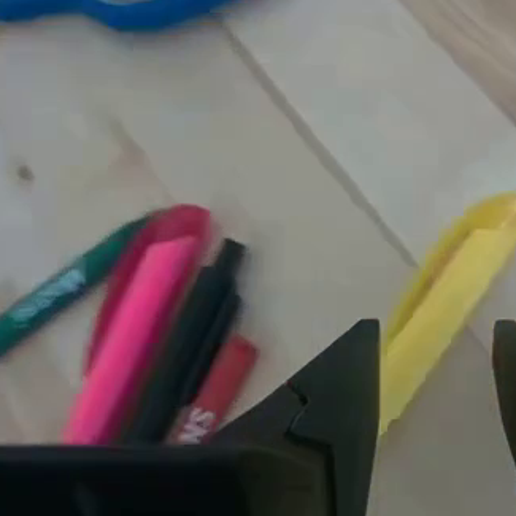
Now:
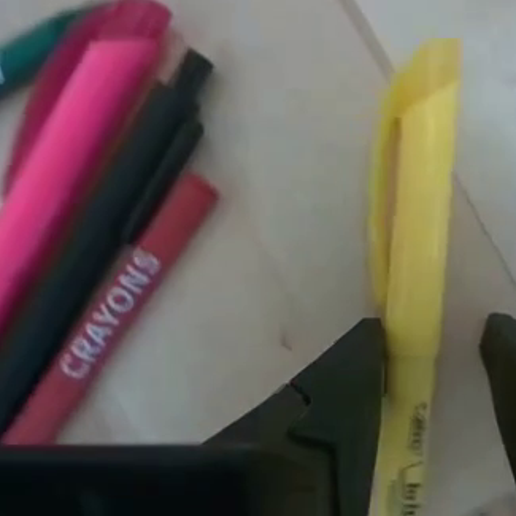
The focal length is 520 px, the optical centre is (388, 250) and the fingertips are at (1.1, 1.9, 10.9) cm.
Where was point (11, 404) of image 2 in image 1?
out of view
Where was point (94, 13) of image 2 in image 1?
[151, 222]
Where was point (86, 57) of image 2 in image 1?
[147, 254]
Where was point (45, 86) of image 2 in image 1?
[116, 280]
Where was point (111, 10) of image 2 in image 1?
[164, 218]
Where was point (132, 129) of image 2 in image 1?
[185, 307]
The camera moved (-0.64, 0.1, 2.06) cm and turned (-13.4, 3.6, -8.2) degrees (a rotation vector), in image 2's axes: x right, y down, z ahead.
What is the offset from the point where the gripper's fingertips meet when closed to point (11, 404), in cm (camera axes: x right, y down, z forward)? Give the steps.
In image 1: out of view, so can't triangulate
Depth ~ 11.2 cm
Right of the camera = (x - centre x) * depth / focal length = (11 - 388) * 11.2 / 520 = -8.1 cm
Down from the camera = (y - centre y) * depth / focal length = (404 - 250) * 11.2 / 520 = 3.3 cm
Offset = (right, down, depth) - fingertips = (-8.1, 3.3, 11.2) - (1.1, 1.9, 10.9) = (-9.2, 1.4, 0.3) cm
Would the fingertips close on that exact spot? no
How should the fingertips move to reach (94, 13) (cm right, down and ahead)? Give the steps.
In image 1: (151, 222)
Lens distortion: small
With the camera's turn undone = (151, 222) rotated by (13.4, -3.6, 8.2) degrees = (113, 54)
Disparity in y = 54 - 13 = 41 px
Pixels from centre = 54 - 250 = -196 px
Depth = (focal length * move down - pixels from centre * move ahead) / disparity = (520 * 0.1 - (-196) * 2.06) / 41 = (52 - (-403.76)) / 41 = 455.76 / 41 = 11.1 cm
Right of the camera = (x - centre x) * depth / focal length = (94 - 388) * 11.1 / 520 = -6.3 cm
Down from the camera = (y - centre y) * depth / focal length = (13 - 250) * 11.1 / 520 = -5.1 cm
Offset = (right, down, depth) - fingertips = (-6.3, -5.1, 11.1) - (1.1, 1.9, 10.9) = (-7.4, -7.0, 0.2) cm
Would the fingertips close on that exact spot? no
